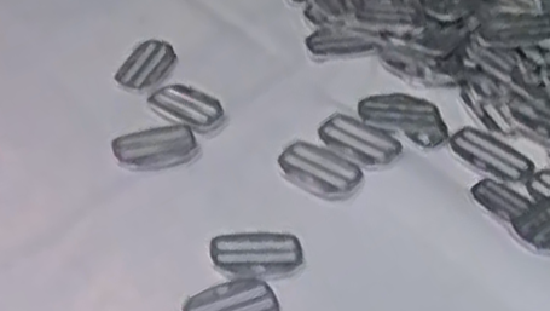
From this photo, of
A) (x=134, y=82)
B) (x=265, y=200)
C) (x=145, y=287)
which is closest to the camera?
(x=145, y=287)

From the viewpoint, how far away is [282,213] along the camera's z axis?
0.48 meters

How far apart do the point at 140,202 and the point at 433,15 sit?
231 millimetres

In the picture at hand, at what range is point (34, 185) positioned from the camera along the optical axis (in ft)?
1.61

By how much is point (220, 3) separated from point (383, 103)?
13.2 centimetres

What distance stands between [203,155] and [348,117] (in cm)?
8.9

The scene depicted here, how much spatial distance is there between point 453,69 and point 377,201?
0.12 m

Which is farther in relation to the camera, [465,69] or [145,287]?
[465,69]

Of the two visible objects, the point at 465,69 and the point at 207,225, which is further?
the point at 465,69

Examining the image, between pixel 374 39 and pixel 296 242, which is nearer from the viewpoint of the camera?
pixel 296 242

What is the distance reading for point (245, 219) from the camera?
1.565 ft

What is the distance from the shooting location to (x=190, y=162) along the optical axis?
1.656ft

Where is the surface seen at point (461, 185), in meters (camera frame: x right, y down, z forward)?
(0.097, 0.016, 0.496)

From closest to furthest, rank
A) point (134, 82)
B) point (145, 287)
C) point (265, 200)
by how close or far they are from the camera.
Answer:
point (145, 287) < point (265, 200) < point (134, 82)

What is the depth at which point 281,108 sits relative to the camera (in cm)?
53.5

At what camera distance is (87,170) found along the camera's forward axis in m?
0.50

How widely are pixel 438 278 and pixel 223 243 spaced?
0.11 m

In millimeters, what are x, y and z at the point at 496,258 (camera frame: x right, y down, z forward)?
(109, 51, 471)

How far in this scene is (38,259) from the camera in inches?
17.63

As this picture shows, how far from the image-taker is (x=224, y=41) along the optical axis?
0.58 m

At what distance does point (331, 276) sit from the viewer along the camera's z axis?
45.8cm

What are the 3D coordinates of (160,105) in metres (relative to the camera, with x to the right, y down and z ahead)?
(-0.067, -0.029, 0.530)

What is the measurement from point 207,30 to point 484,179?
0.20 metres
